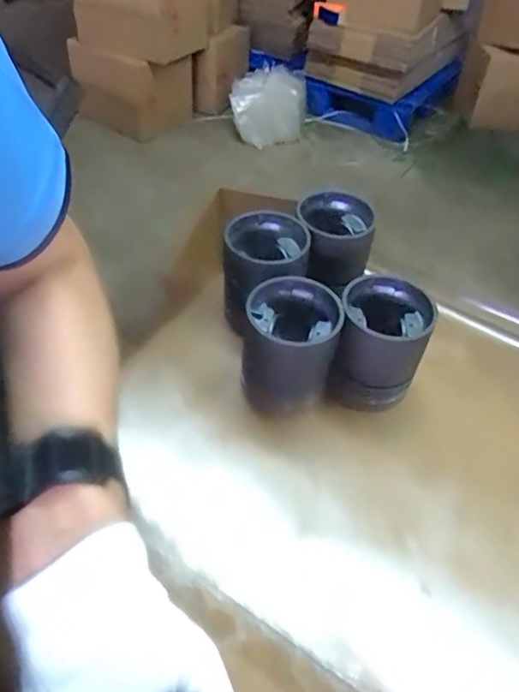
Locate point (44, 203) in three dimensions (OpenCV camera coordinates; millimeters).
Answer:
(-127, -84, 326)

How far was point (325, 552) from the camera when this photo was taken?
48.5 centimetres

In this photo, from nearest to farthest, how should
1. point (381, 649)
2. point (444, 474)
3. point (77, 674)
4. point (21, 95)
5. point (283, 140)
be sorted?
point (77, 674), point (21, 95), point (381, 649), point (444, 474), point (283, 140)

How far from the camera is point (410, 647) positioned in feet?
1.416

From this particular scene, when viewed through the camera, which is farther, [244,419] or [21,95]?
[244,419]

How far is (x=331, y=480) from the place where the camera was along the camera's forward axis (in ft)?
1.737

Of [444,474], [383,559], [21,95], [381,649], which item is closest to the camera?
[21,95]

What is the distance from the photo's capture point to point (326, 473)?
0.534 metres

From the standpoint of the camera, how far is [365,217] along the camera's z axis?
638 millimetres

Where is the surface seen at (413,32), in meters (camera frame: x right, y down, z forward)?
(0.689, -1.406, 2.488)

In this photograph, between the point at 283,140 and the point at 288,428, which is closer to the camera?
the point at 288,428

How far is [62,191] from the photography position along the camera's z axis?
0.339 metres

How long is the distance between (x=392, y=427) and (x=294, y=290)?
182 mm

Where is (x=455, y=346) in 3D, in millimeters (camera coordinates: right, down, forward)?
(230, 1, 653)

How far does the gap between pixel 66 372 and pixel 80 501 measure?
0.274 ft

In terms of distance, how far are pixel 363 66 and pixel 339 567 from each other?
2.662 meters

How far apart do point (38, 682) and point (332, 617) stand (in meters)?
0.261

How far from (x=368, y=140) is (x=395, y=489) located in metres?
2.535

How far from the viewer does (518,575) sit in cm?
47.8

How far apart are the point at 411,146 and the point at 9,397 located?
101.65 inches

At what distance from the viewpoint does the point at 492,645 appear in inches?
17.01

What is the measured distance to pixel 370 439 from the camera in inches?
22.44

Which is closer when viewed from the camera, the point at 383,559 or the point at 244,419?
the point at 383,559
